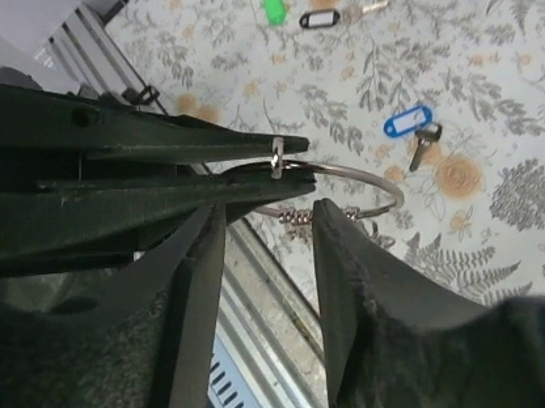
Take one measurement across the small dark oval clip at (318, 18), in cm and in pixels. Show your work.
True size ≈ 4.7 cm
Endpoints: (299, 21), (339, 16)
Size in the image = √((339 - 299)² + (21 - 16)²) = 40 px
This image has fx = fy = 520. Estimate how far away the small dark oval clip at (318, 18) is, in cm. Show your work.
Distance = focal length × true size / size in the image = 520 × 4.7 / 40 = 61.1 cm
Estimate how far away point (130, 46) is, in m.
0.703
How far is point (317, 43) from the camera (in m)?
0.576
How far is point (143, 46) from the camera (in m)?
0.692
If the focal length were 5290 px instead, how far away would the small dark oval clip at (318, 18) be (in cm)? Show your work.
Distance = focal length × true size / size in the image = 5290 × 4.7 / 40 = 621.6 cm
